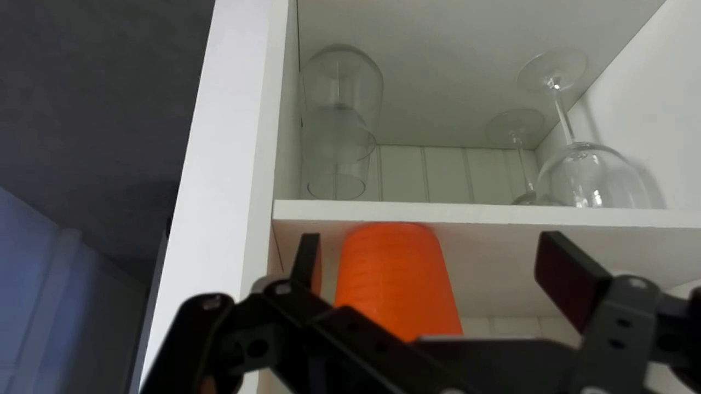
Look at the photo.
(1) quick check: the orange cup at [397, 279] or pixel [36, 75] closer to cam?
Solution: The orange cup at [397, 279].
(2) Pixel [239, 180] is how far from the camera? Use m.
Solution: About 0.582 meters.
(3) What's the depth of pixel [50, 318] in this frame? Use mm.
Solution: About 3656 millimeters.
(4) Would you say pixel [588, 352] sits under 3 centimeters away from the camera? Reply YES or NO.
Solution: NO.
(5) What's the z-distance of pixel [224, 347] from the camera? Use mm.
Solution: About 101 millimeters.
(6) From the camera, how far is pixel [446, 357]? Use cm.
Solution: About 8.9 centimeters.
